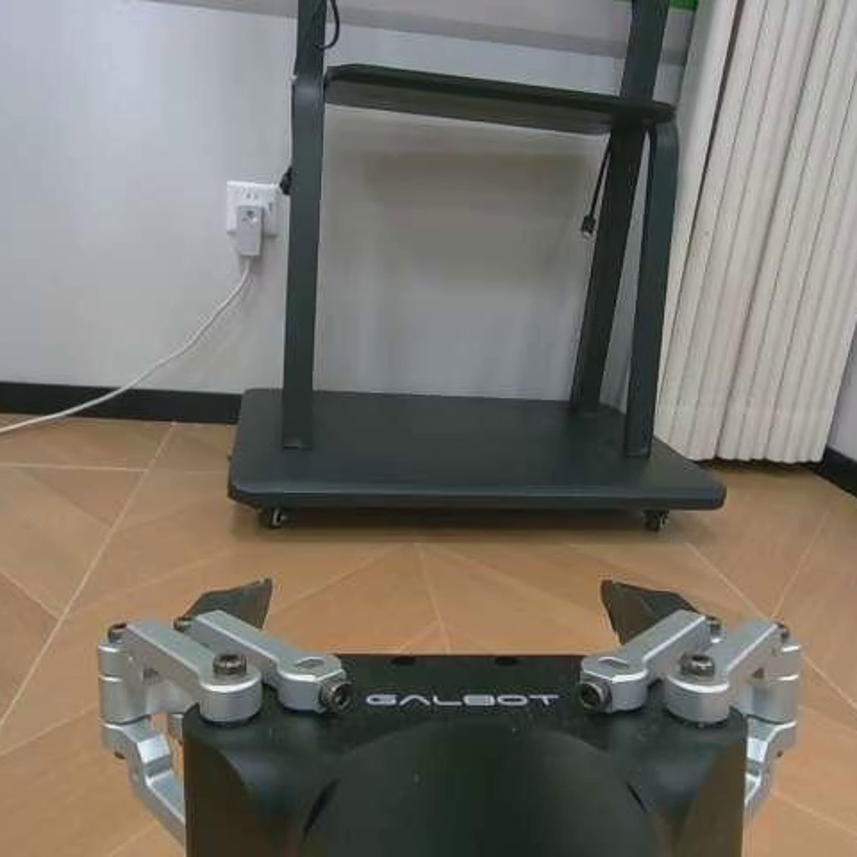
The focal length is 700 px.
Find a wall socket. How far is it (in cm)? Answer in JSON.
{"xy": [256, 195], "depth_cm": 119.3}
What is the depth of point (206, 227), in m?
1.208
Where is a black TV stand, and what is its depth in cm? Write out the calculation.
Pixel: (311, 447)
Edges: (477, 81), (477, 507)
Size in pixels = 507 - 81 = 426 px
Physical size: about 55.4 cm
Distance = focal length * physical size / size in pixels = 700 * 55.4 / 426 = 91.0 cm
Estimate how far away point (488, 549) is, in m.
0.949
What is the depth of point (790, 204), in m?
1.156
